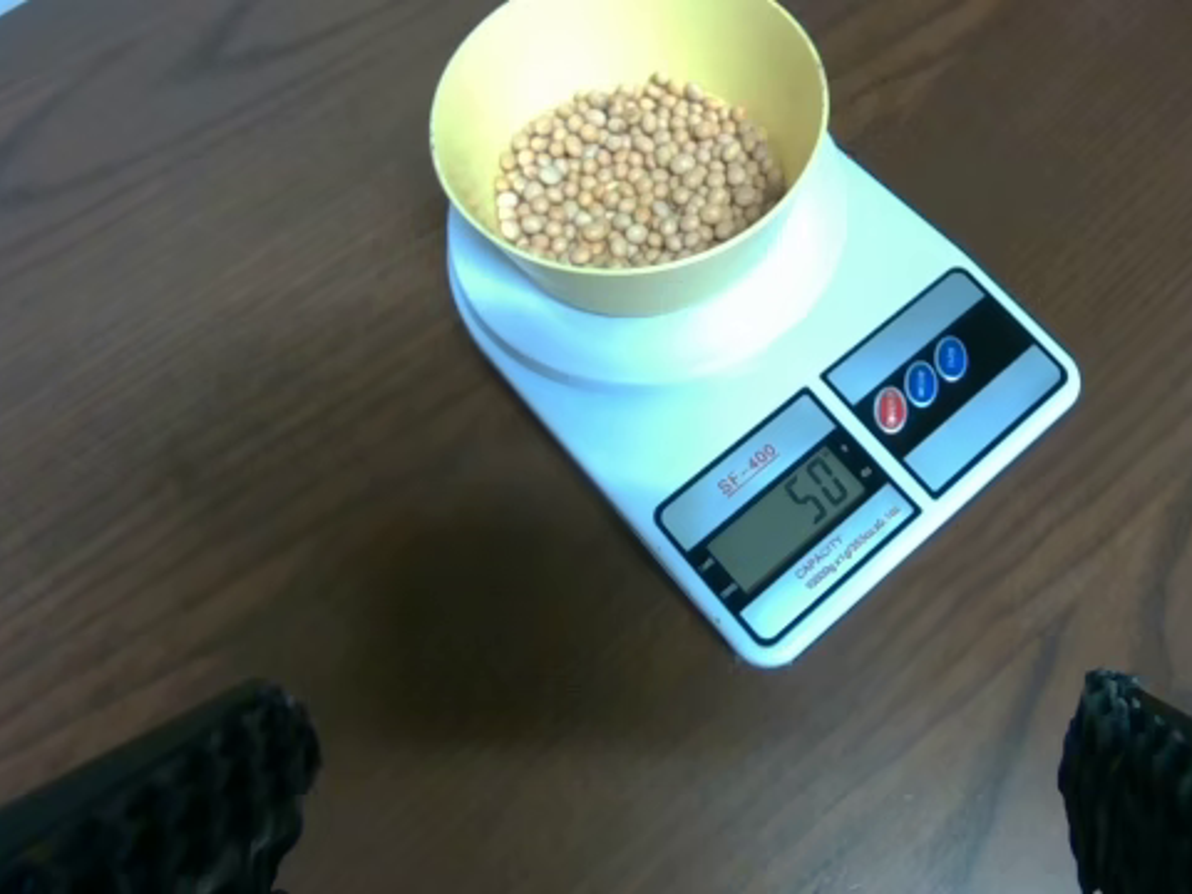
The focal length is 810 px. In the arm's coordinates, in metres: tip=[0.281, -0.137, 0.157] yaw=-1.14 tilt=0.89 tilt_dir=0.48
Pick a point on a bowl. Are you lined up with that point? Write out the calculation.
Bowl: at (552, 48)
Going straight down, the gripper lands at: (718, 784)
Gap right in the image ≈ -0.054 m
Gap up in the image ≈ 0.227 m
Image right, in the arm's axes = (cos(yaw), sin(yaw)) = (cos(-1.14), sin(-1.14)) = (0.418, -0.909)
Image up, in the arm's axes = (-sin(yaw), cos(yaw)) = (0.909, 0.418)
Move = gap right * image right + gap up * image up = -0.054 * (0.418, -0.909) + 0.227 * (0.909, 0.418) = (0.184, 0.144) m
Target = tip + move = (0.281, -0.137) + (0.184, 0.144) = (0.465, 0.007) m
Distance to move = sqrt(0.184^2 + 0.144^2) = 0.234 m
Lined up (within 0.02 m)? 0.234 >= 0.02, so no
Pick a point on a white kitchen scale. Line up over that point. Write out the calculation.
White kitchen scale: at (795, 418)
Going straight down, the gripper lands at: (718, 784)
Gap right in the image ≈ 0.026 m
Gap up in the image ≈ 0.111 m
Image right, in the arm's axes = (cos(yaw), sin(yaw)) = (cos(-1.14), sin(-1.14)) = (0.418, -0.909)
Image up, in the arm's axes = (-sin(yaw), cos(yaw)) = (0.909, 0.418)
Move = gap right * image right + gap up * image up = 0.026 * (0.418, -0.909) + 0.111 * (0.909, 0.418) = (0.112, 0.023) m
Target = tip + move = (0.281, -0.137) + (0.112, 0.023) = (0.393, -0.114) m
Distance to move = sqrt(0.112^2 + 0.023^2) = 0.114 m
Lined up before the move (within 0.02 m)? 0.114 >= 0.02, so no
